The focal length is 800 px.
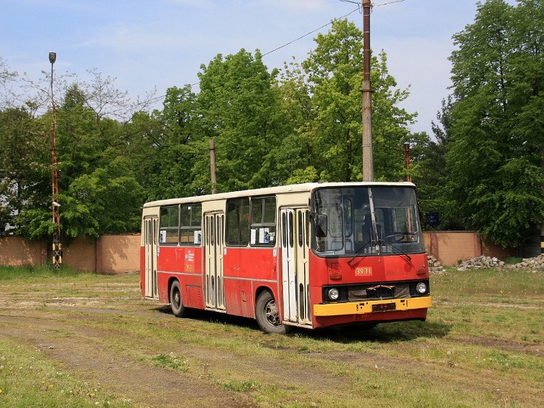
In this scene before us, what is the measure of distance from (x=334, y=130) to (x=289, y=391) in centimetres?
3185

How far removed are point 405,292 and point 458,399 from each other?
19.6ft

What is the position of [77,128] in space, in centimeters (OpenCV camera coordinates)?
(-1093, -423, 4478)

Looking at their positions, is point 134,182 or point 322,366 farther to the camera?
point 134,182

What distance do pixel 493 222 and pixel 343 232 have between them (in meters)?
36.1

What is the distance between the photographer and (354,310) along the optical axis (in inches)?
566

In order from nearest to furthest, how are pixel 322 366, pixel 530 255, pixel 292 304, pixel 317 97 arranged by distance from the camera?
1. pixel 322 366
2. pixel 292 304
3. pixel 317 97
4. pixel 530 255

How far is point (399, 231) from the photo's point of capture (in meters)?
15.0

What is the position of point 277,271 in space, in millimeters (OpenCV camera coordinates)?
(101, 1346, 15970)

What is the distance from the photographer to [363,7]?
21.7 meters

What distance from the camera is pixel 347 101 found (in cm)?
4038

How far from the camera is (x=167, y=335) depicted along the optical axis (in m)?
15.9

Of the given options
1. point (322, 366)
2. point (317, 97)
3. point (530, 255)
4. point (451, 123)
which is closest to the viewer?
point (322, 366)

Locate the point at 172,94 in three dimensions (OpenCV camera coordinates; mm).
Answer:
(-6965, -7697, 55911)

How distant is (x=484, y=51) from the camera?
48206mm

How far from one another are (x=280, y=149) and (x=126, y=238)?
10997mm

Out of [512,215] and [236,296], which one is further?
[512,215]

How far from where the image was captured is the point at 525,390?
9652 millimetres

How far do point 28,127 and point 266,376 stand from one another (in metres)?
36.3

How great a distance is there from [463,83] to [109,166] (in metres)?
22.4

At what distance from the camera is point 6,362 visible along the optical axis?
37.8 feet

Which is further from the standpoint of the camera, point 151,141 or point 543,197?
point 151,141

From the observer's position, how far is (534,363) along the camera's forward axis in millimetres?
11447
